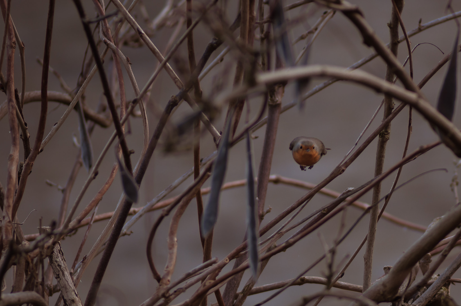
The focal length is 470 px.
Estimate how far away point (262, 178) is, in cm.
59.5
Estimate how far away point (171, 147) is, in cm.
40.7
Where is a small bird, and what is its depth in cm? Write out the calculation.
Position in the image: (307, 151)
Edges: (289, 149), (326, 153)
Apparent span = √((326 - 289)² + (153 - 149)²) = 37 px
True span ≈ 7.0 cm
Depth = focal length · true span / apparent span = 470 · 7.0 / 37 = 88.9 cm
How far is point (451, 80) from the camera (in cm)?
47.2
